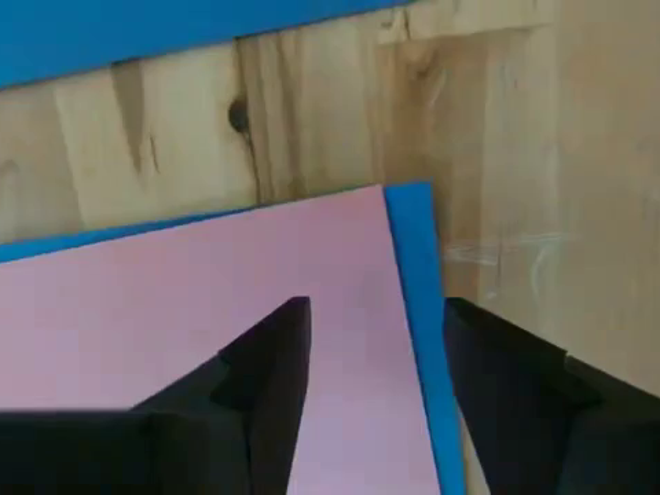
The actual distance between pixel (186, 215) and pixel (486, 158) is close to eighty-two millimetres.
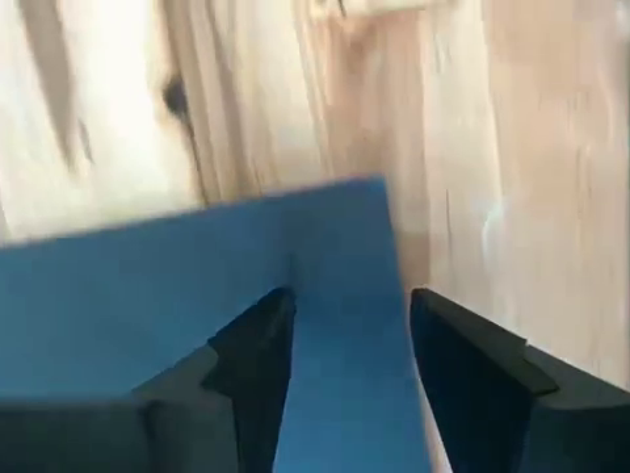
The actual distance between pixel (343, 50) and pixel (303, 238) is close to forty-nine millimetres.
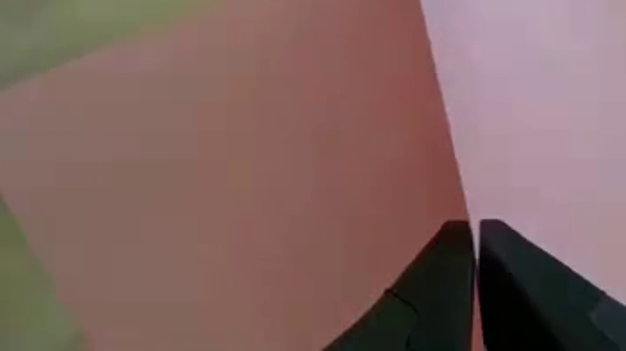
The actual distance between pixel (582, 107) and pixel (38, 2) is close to one hundred eighty-five millimetres.
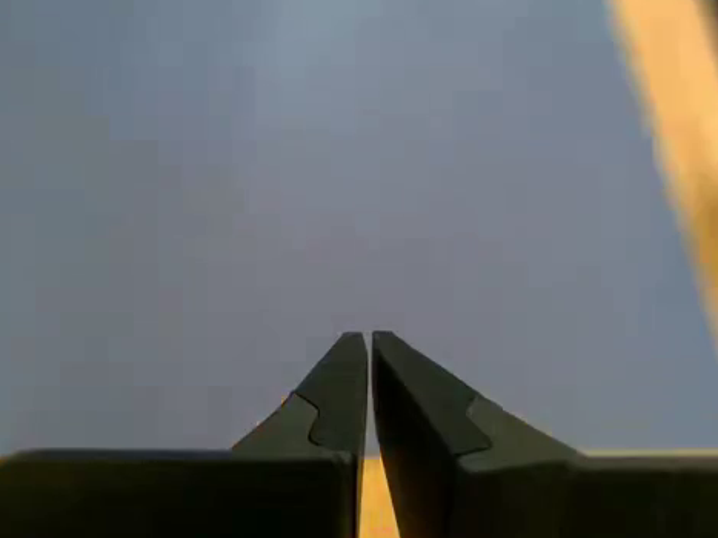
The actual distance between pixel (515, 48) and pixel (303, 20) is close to one hundred five millimetres.
